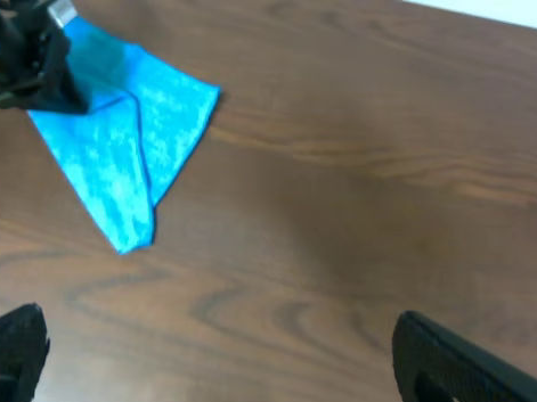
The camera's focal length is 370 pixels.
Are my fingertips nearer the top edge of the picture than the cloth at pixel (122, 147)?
No.

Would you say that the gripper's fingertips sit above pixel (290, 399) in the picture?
Yes.

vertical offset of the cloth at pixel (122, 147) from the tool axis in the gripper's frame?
Down 0.054m.

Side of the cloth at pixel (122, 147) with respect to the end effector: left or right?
Left.

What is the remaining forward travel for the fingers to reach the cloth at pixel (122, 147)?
Around 0.365m.

